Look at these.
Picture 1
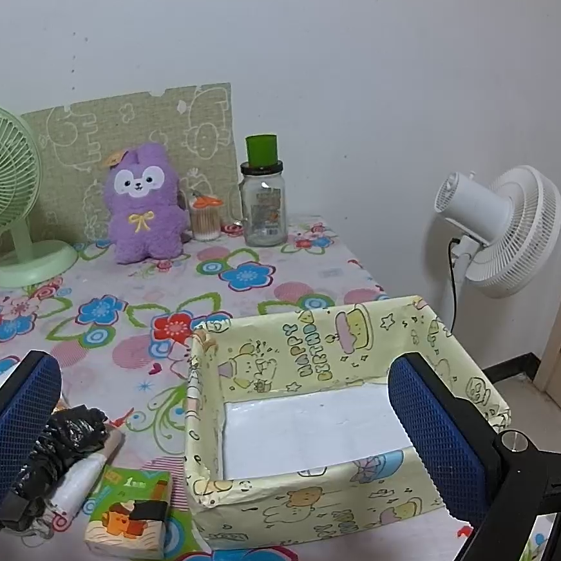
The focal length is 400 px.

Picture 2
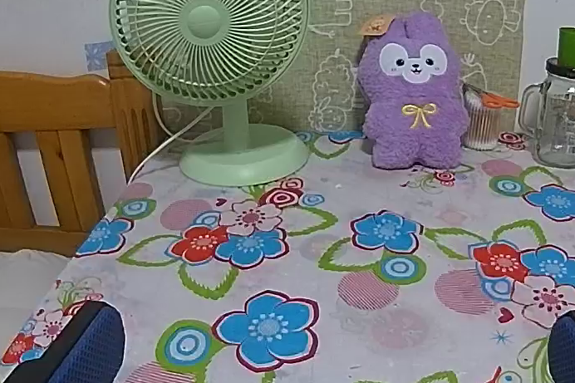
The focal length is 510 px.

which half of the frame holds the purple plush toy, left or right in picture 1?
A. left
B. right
A
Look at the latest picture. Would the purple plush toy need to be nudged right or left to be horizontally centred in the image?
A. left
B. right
A
